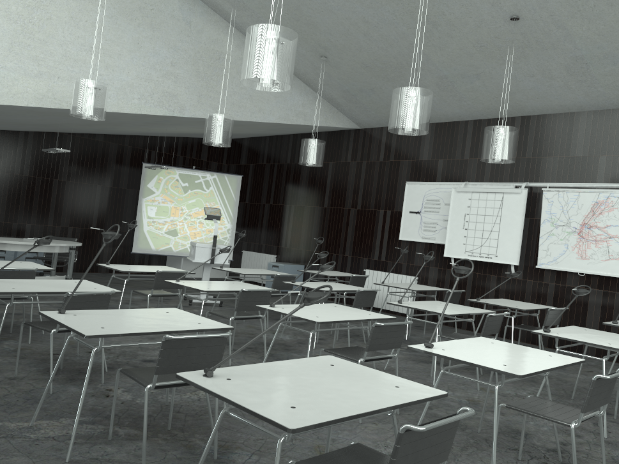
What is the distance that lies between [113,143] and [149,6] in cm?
447

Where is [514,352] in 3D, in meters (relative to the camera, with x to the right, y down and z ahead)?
(1.26, 0.74, 3.49)

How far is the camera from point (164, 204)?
37.1 feet

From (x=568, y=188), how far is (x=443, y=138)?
2.20 m

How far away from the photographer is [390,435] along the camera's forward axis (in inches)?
147

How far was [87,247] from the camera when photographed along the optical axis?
36.6ft

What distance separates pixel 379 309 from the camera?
32.2ft

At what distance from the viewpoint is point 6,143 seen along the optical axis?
9.99 m

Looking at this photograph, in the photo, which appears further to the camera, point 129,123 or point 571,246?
point 129,123

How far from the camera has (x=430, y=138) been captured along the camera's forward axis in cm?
938

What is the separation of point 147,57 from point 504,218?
5.40 meters

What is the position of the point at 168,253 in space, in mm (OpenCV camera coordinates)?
(-2811, 434, 11320)

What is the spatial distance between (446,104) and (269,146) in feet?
15.4

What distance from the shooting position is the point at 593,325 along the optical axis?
7.36 metres

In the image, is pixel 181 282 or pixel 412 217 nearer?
pixel 181 282

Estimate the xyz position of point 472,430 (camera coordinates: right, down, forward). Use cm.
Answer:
(114, 139, 399)

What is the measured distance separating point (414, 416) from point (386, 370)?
1337 mm

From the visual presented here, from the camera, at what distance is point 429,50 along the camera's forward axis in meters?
7.44

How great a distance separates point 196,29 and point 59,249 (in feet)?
12.1

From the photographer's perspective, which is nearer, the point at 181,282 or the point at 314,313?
the point at 314,313

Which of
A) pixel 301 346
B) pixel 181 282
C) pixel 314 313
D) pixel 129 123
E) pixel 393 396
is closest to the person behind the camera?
pixel 393 396

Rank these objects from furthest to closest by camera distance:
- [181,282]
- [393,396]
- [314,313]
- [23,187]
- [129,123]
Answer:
[23,187], [129,123], [181,282], [314,313], [393,396]

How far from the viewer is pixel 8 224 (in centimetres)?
1011
